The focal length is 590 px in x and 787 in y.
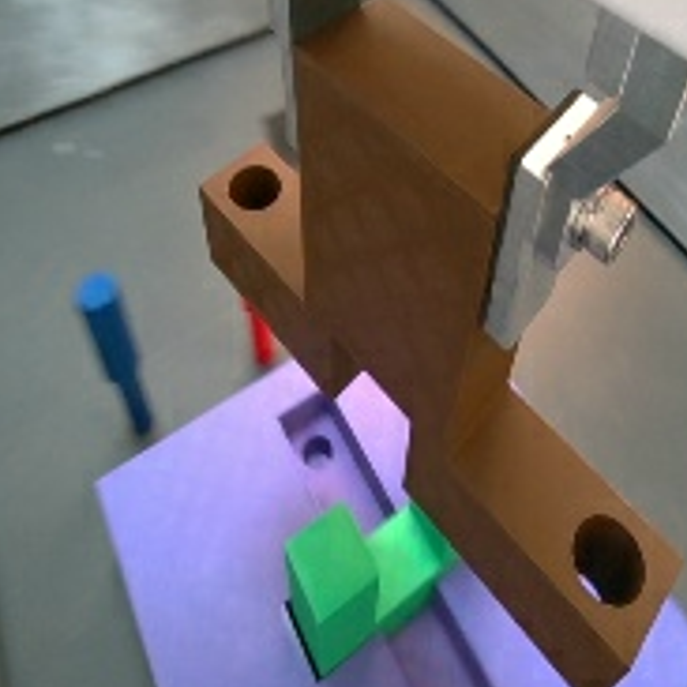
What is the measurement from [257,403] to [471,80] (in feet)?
0.78

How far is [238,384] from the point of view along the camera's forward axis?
1.385 ft

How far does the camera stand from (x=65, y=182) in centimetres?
52.6

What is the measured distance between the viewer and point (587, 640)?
0.15 meters

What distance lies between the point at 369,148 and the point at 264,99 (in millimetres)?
479

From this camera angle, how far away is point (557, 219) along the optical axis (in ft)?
0.35

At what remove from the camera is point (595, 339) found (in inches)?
17.36

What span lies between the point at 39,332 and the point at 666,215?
51.2 centimetres

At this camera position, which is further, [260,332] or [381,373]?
[260,332]

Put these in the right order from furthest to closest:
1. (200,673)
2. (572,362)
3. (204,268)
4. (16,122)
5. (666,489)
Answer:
(16,122) > (204,268) > (572,362) > (666,489) > (200,673)

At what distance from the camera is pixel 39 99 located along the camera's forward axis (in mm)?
562

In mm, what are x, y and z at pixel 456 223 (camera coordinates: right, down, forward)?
(24, -20, 126)

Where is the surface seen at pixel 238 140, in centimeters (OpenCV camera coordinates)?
(-9.8, -14.3, 55.4)

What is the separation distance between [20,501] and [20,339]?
0.10 meters

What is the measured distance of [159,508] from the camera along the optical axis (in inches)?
12.52

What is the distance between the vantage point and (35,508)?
0.38 metres

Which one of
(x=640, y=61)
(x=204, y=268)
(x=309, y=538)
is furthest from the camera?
(x=204, y=268)

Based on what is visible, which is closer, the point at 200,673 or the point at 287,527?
the point at 200,673

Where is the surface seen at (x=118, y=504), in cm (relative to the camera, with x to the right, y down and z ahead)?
(-11.9, 6.4, 31.8)

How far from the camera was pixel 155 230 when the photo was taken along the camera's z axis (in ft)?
1.63

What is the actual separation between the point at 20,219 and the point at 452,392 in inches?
18.40

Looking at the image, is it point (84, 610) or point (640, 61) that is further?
point (84, 610)

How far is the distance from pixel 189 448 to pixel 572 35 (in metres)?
0.47
